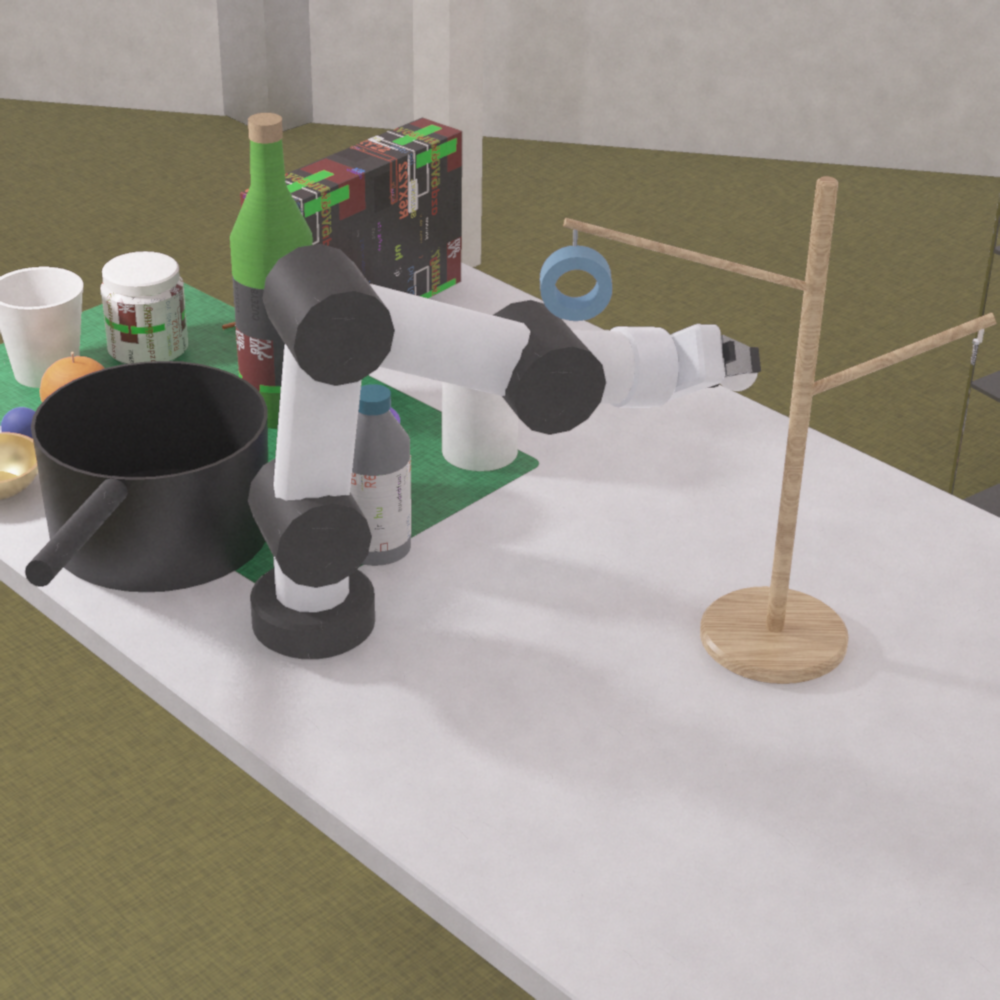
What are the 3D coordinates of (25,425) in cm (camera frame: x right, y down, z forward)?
(-44.3, -6.9, 178.2)

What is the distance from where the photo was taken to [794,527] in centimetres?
150.9

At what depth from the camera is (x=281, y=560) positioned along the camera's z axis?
1.484 meters

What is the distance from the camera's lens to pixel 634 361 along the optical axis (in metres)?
1.525

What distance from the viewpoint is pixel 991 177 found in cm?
464.6

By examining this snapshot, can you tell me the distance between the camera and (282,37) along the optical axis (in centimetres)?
468.3

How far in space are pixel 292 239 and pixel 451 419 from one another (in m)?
0.220

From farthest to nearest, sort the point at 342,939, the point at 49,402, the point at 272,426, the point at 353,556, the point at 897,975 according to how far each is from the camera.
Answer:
the point at 342,939, the point at 272,426, the point at 49,402, the point at 353,556, the point at 897,975

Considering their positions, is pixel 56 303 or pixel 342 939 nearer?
pixel 56 303

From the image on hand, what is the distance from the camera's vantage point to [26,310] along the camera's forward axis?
72.58 inches

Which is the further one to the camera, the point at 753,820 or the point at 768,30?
the point at 768,30

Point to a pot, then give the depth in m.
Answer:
(149, 441), 1.756 m

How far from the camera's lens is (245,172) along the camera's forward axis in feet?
15.071

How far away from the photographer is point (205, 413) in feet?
5.700

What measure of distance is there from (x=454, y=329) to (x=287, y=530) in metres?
0.201

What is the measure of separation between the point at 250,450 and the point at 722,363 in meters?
0.401

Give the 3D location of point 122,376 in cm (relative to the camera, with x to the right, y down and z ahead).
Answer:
(-33.9, -11.1, 171.4)

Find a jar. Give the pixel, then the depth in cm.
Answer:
[144, 308], 190.2 cm

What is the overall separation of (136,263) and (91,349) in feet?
0.358
